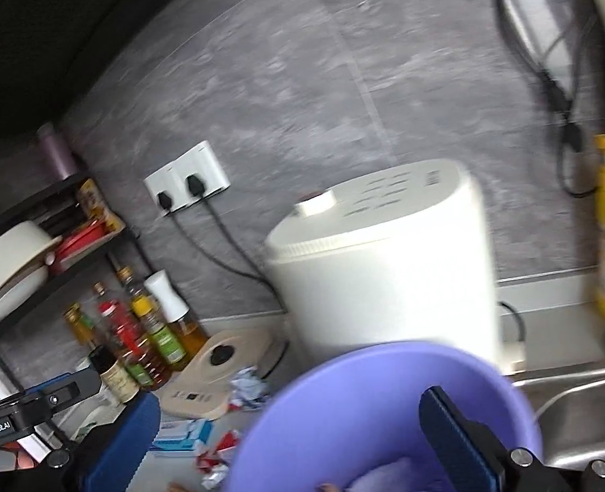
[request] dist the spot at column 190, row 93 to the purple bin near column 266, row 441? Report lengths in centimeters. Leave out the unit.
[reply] 49.8
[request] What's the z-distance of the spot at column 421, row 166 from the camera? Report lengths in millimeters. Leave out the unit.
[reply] 335
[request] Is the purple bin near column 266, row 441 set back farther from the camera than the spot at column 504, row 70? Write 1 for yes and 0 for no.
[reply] 0
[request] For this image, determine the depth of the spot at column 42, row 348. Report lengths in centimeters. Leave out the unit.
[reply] 54.0
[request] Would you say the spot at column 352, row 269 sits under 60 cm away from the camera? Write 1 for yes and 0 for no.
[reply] 1
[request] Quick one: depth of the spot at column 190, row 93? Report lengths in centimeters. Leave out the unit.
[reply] 47.3
